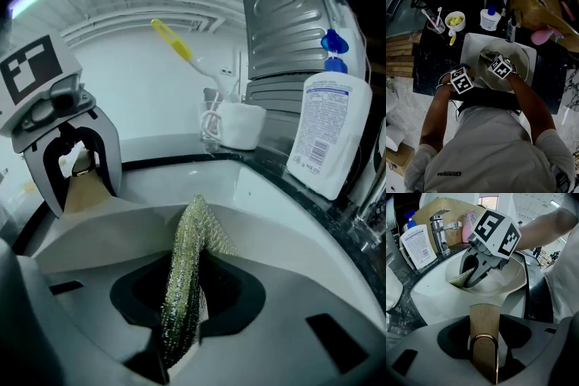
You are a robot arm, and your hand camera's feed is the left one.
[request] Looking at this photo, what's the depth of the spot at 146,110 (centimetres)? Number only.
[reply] 146.2
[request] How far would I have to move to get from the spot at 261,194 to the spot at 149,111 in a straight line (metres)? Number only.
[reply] 1.998
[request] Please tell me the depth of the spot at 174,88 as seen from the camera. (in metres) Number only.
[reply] 1.388
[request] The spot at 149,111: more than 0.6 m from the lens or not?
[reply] Yep
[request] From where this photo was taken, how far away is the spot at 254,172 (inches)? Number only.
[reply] 6.9
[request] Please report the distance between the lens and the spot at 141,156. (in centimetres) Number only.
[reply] 18.3
